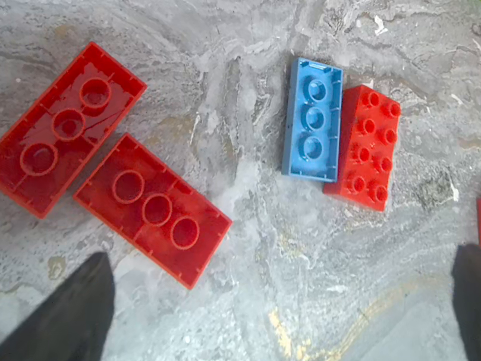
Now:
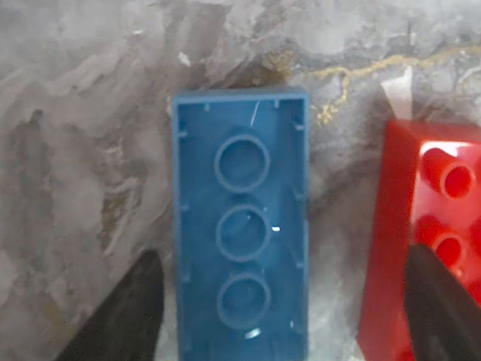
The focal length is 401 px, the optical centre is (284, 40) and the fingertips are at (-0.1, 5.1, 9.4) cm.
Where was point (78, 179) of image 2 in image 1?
[248, 88]
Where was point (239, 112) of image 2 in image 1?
[318, 70]
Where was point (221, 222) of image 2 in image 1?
[309, 110]
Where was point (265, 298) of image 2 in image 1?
[321, 150]
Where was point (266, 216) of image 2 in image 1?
[324, 114]
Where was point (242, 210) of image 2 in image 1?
[315, 109]
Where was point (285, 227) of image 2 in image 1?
[330, 121]
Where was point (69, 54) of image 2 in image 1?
[253, 38]
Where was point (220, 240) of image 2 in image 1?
[308, 117]
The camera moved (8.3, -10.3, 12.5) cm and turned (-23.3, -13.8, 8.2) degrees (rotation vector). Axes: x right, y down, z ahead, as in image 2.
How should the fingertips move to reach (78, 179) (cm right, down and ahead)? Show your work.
Same point in image 1: (248, 88)
Lens distortion: small
Corrected for the turn = (248, 88) rotated by (23.3, 13.8, -8.2) degrees = (342, -81)
Shift in x = 342 - 78 = 264 px
Pixels from centre = 342 - 284 = 58 px
Depth = (focal length · move right - pixels from centre · move ahead) / shift = (401 · 8.3 - 58 · 12.5) / 264 = (3328.3 - 725) / 264 = 2603.3 / 264 = 9.9 cm
Right of the camera ≈ -5.1 cm
Down from the camera ≈ 3.2 cm
Offset = (right, down, depth) - fingertips = (-5.1, 3.2, 9.9) - (-0.1, 5.1, 9.4) = (-5.0, -1.9, 0.5) cm
Between the fingers? maybe
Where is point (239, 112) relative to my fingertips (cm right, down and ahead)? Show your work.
Same point in image 1: (318, 70)
Lens distortion: small
Corrected for the turn = (318, 70) rotated by (23.3, 13.8, -8.2) degrees = (417, -115)
Shift in y = -115 - 112 = -227 px
Pixels from centre = -115 - 40 = -155 px
Depth = (focal length · move down - pixels from centre · move ahead) / shift = (401 · (-10.3) - (-155) · 12.5) / (-227) = (-4130.3 - (-1937.5)) / (-227) = -2192.8 / (-227) = 9.7 cm
Right of the camera = (x - centre x) · depth / focal length = (239 - 284) · 9.7 / 401 = -1.1 cm
Down from the camera = (y - centre y) · depth / focal length = (112 - 40) · 9.7 / 401 = 1.7 cm
Offset = (right, down, depth) - fingertips = (-1.1, 1.7, 9.7) - (-0.1, 5.1, 9.4) = (-1.0, -3.4, 0.3) cm
Between the fingers? no
